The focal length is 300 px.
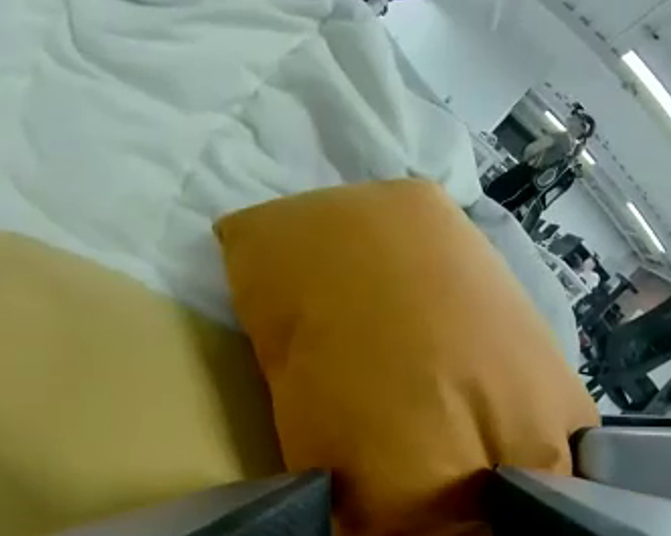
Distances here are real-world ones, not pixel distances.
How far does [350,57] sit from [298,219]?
199mm

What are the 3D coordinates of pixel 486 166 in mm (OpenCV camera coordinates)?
(931, -682, 1791)

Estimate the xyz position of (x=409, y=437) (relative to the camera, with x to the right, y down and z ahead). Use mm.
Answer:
(25, 62, 98)

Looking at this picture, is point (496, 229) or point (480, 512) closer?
point (480, 512)

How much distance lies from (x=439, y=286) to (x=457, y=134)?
25.3cm

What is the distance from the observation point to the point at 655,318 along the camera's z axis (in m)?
0.758

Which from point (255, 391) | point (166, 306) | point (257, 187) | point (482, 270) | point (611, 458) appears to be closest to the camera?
point (611, 458)

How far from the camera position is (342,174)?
0.265 metres

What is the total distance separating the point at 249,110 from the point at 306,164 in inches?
2.72

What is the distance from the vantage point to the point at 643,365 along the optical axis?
77.0 cm

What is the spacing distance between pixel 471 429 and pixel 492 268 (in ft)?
0.255

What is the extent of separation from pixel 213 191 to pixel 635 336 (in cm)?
140.3

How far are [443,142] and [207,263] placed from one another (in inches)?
9.55

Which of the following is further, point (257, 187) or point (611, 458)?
point (257, 187)

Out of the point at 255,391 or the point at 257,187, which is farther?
the point at 257,187

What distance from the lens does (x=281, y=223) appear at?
0.573ft

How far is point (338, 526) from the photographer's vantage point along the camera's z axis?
0.085 m

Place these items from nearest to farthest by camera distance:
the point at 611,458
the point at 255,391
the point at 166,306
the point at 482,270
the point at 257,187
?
the point at 611,458
the point at 482,270
the point at 255,391
the point at 166,306
the point at 257,187

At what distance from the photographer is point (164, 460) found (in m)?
0.118

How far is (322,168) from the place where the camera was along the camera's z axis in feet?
0.873

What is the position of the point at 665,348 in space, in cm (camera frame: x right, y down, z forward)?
(124.7, 26.7, 71.5)

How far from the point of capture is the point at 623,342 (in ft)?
2.775

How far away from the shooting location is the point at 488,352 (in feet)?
0.328
